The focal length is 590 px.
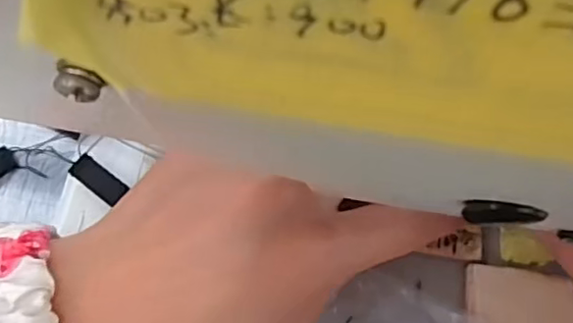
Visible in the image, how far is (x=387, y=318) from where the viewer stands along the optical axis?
0.220m

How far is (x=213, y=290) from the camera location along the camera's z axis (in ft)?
0.567

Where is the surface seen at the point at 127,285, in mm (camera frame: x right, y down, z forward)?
(-45, 35, 178)

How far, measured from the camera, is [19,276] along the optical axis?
0.562 feet

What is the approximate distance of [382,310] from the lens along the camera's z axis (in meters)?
0.222

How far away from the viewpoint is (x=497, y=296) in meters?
0.215

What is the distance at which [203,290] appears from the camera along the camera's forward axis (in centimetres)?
17.3

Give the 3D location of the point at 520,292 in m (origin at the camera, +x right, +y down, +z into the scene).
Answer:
(0.084, 0.045, 0.216)

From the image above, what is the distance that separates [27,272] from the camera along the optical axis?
173mm

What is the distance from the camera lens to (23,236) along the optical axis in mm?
182

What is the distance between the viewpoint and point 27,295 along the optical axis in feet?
0.552
